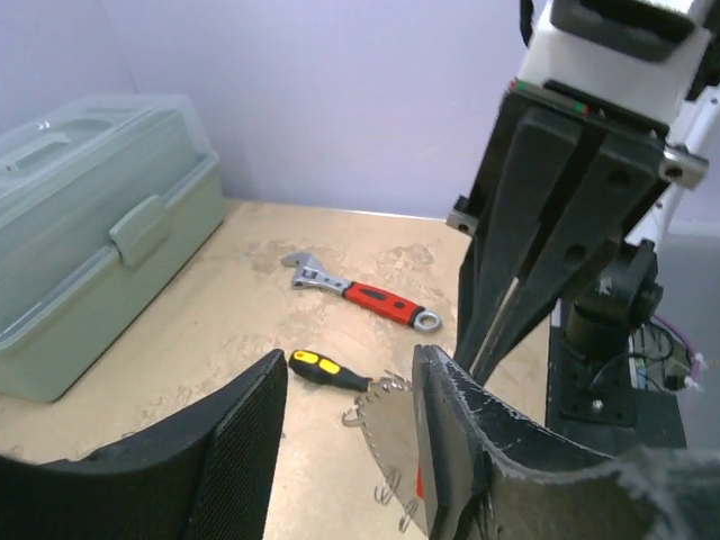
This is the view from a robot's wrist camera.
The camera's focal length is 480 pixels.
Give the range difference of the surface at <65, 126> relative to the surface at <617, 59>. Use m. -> 0.501
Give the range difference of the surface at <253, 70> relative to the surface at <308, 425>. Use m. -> 0.279
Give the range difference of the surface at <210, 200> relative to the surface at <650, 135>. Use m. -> 0.600
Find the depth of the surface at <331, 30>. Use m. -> 0.697
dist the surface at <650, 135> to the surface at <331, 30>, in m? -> 0.625
